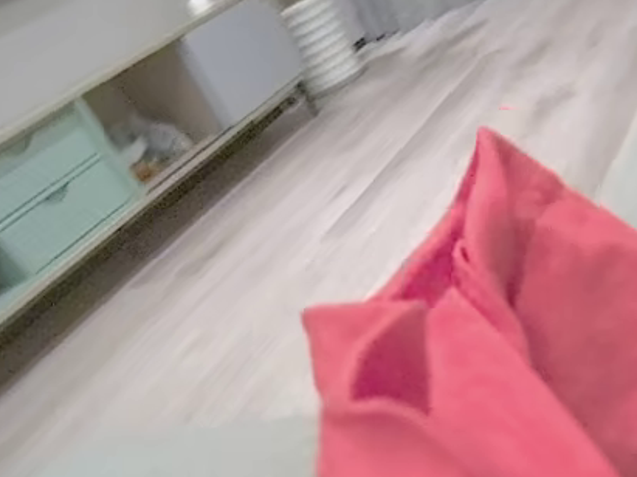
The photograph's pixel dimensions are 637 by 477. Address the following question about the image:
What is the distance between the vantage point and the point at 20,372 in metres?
2.12

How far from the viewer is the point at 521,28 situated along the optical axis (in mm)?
2739

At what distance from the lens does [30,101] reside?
262.0cm

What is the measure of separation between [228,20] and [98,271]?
0.95 metres

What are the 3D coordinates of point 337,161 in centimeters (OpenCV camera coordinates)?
(6.2, -22.2, 237.2)

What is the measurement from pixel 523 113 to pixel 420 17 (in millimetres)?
2057

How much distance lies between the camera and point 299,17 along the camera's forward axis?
10.677 feet

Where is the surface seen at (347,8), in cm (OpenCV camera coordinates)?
(16.4, -110.1, 400.4)

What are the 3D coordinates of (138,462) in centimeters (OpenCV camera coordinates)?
(-11.2, 14.0, 48.7)

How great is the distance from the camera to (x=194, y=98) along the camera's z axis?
2.75 m

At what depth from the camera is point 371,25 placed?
3.98 metres

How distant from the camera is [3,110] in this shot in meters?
2.55

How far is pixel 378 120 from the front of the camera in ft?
8.42

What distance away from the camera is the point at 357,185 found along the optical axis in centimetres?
207.8
